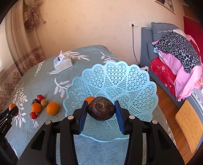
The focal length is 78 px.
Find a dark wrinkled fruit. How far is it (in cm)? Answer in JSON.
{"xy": [101, 108], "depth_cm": 10.2}
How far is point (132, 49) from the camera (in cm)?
127.8
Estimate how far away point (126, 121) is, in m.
0.073
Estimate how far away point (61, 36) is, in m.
0.880
